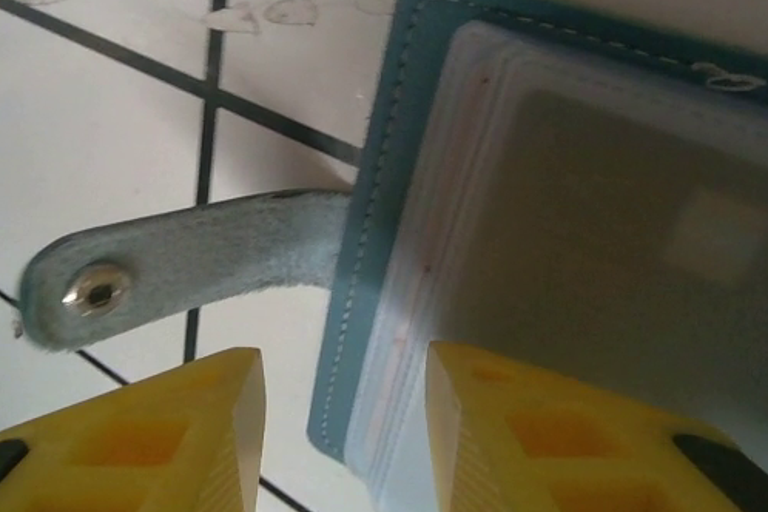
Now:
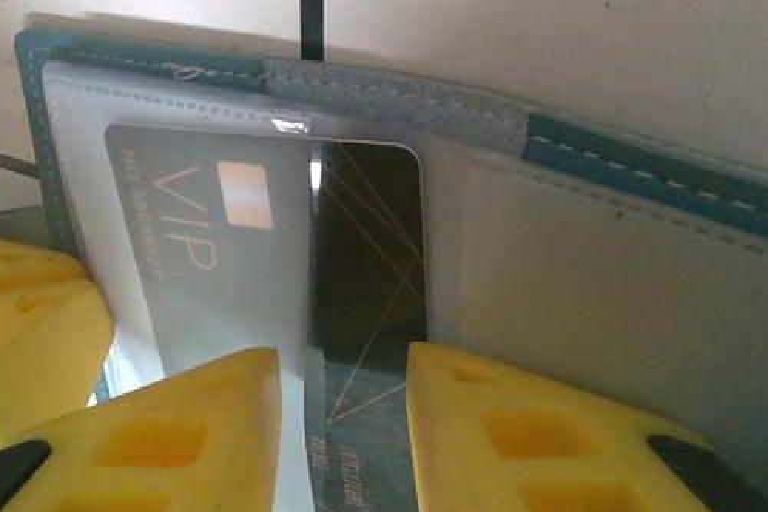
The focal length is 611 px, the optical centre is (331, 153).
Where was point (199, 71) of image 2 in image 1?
[759, 85]
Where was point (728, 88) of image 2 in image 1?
out of view
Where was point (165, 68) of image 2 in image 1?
[695, 69]
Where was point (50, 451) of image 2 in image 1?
on the gripper
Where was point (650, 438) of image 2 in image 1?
on the gripper
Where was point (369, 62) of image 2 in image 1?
out of view
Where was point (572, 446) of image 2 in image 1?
on the gripper
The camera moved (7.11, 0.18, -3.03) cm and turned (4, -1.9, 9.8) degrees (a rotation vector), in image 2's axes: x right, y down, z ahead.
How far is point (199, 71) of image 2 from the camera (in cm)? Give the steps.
In image 1: (759, 85)
Lens distortion: small
With the camera's turn undone = (759, 85) rotated by (-4, 1.9, -9.8) degrees = (771, 52)
Shift in x = 771 − 199 = 572 px
Pixels from centre = 771 − 331 = 440 px
Depth = (focal length × move right − pixels from centre × move ahead) ÷ shift = (611 × 7.11 − 440 × (-3.03)) ÷ 572 = (4344.21 − (-1333.2)) ÷ 572 = 5677.41 ÷ 572 = 9.9 cm
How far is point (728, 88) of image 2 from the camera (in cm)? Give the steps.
In image 1: out of view, so can't triangulate
Depth ≈ 6.8 cm
